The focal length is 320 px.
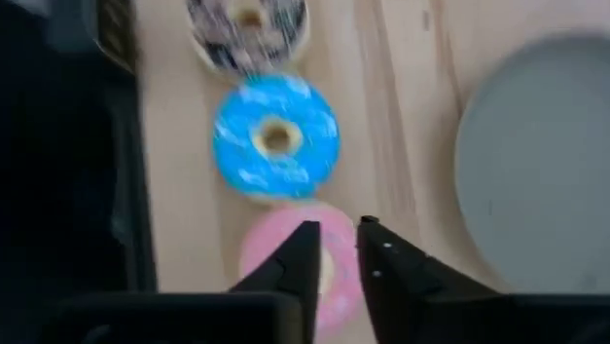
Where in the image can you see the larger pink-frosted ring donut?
(270,237)

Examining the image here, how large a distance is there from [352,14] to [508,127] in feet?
0.49

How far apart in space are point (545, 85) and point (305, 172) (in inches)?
8.12

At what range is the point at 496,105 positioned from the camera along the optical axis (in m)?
0.24

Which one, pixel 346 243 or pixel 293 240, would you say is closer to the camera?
pixel 293 240

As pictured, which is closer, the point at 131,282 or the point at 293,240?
the point at 293,240

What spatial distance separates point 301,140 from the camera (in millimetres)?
200

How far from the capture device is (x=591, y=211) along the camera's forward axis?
0.772ft

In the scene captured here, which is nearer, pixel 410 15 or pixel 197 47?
pixel 197 47

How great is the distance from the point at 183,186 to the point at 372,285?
174 millimetres

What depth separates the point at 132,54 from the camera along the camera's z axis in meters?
0.22

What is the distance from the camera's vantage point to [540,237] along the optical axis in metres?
0.23

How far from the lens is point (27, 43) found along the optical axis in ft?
0.72

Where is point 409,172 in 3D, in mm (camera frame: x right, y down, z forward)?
(78, 1, 235)

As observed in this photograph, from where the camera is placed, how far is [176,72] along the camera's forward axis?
228 mm

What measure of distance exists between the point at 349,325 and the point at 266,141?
0.468 ft

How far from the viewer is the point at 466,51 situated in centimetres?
24.7

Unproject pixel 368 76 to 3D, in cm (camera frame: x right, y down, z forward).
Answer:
(4.8, -7.2, 23.9)
